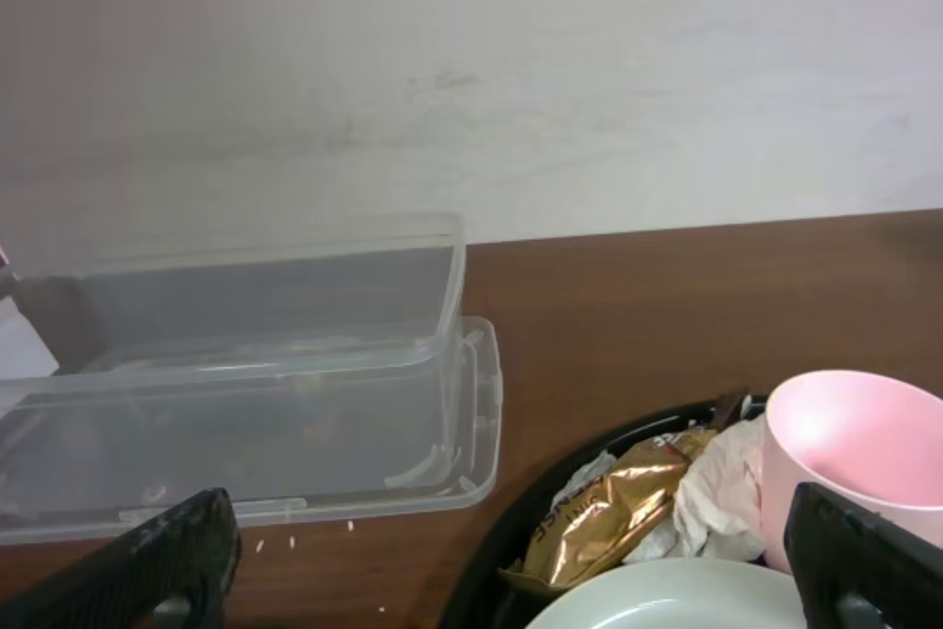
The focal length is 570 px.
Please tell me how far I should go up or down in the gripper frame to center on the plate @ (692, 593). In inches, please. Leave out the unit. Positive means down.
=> 5.4
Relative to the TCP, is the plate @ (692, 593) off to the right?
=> Yes
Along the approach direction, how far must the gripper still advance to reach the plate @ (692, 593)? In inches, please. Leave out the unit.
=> 3.6
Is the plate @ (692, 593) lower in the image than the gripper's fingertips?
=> Yes
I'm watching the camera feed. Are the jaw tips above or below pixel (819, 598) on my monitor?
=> Above
